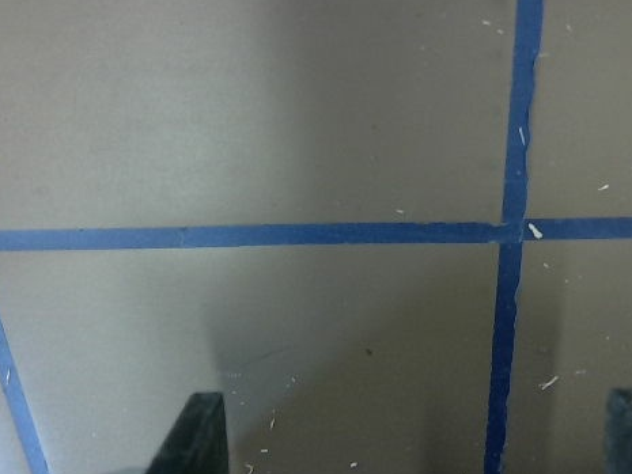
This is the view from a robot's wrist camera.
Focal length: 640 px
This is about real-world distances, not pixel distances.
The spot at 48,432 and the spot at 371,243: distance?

19.6 cm

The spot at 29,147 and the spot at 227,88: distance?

8.7 cm

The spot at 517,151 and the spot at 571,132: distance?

2.2 cm

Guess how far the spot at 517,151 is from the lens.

24.5 cm

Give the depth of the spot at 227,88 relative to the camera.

24.9 cm

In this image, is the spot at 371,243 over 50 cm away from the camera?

no

